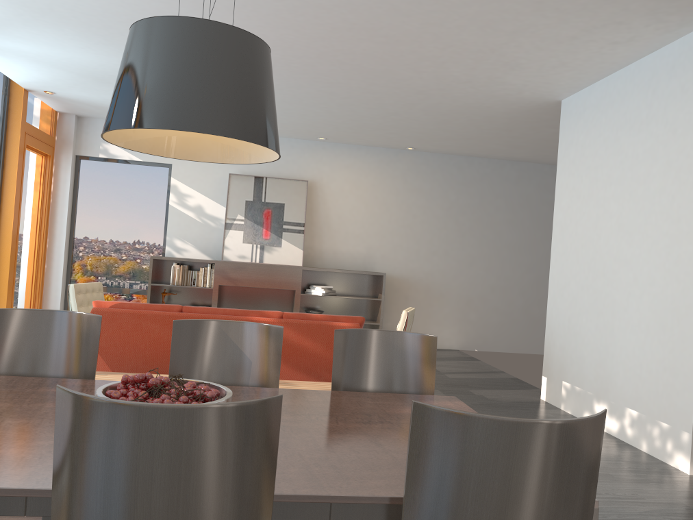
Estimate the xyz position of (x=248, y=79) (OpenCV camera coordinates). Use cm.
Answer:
(-30, -54, 183)

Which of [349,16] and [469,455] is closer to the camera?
[469,455]

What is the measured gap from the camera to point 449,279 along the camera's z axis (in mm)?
9838

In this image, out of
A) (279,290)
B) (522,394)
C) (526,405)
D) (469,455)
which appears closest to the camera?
(469,455)

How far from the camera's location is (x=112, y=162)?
9.17 m

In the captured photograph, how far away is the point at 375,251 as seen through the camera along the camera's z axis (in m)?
9.67

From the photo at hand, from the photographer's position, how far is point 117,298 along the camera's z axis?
363 inches

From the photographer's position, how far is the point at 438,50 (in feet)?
17.1

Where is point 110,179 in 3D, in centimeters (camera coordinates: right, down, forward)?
(-357, -122, 919)

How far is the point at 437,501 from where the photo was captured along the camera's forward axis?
1.34 metres

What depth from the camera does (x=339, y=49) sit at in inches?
211

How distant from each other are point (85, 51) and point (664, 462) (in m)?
6.20

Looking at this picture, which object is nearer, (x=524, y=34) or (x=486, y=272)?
(x=524, y=34)

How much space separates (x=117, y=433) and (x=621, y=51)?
5.01m

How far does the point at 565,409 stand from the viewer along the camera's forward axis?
585 centimetres

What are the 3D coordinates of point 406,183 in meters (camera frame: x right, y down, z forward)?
(0.96, -1.23, 9.73)

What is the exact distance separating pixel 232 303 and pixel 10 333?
615 centimetres

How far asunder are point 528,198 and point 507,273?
1.30m

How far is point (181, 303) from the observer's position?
912cm

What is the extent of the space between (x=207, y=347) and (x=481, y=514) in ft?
5.52

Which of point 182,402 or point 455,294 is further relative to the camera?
point 455,294

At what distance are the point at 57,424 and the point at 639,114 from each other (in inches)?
199

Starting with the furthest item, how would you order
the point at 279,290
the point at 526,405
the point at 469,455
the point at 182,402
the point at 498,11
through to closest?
the point at 279,290 → the point at 526,405 → the point at 498,11 → the point at 182,402 → the point at 469,455
